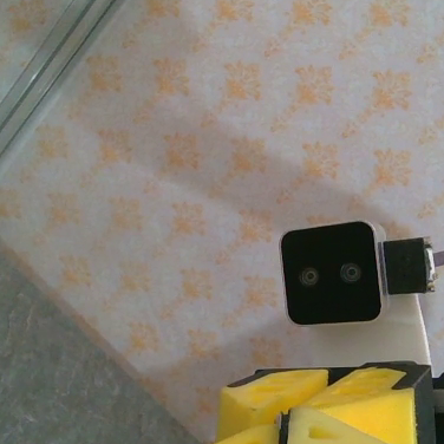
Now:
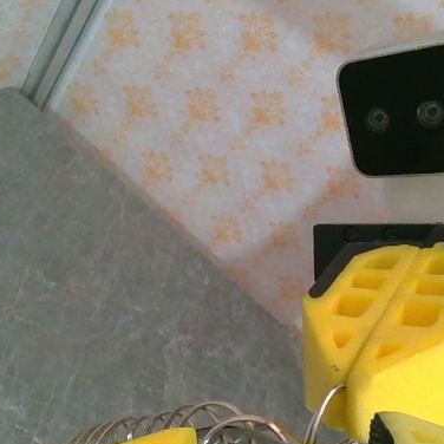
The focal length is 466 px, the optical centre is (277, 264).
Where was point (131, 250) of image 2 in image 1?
[34, 356]
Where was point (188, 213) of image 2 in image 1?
[104, 319]
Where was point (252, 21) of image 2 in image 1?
[175, 141]
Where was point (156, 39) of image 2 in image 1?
[84, 152]
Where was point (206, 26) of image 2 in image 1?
[132, 143]
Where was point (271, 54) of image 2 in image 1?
[192, 170]
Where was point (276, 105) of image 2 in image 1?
[197, 216]
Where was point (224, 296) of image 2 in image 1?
[135, 408]
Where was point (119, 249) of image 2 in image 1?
[20, 354]
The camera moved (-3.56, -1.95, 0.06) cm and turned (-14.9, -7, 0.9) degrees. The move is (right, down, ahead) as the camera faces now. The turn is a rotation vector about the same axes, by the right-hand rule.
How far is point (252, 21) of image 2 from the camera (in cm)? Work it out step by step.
Same point in image 1: (175, 141)
Lens distortion: small
Corrected for the turn = (175, 141) rotated by (14.9, 7, -0.9) degrees = (223, 4)
Disparity in x = 223 - 252 = -29 px
Pixels from centre = 223 - 277 = -54 px
Depth = (focal length * move right - pixels from centre * move ahead) / disparity = (466 * (-3.56) - (-54) * 0.06) / (-29) = (-1658.96 - (-3.24)) / (-29) = -1655.72 / (-29) = 57.1 cm
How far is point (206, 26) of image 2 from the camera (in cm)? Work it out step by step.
Same point in image 1: (132, 143)
Lens distortion: small
Corrected for the turn = (132, 143) rotated by (14.9, 7, -0.9) degrees = (178, 9)
Disparity in x = 178 - 206 = -28 px
Pixels from centre = 178 - 277 = -99 px
Depth = (focal length * move right - pixels from centre * move ahead) / disparity = (466 * (-3.56) - (-99) * 0.06) / (-28) = (-1658.96 - (-5.94)) / (-28) = -1653.02 / (-28) = 59.0 cm
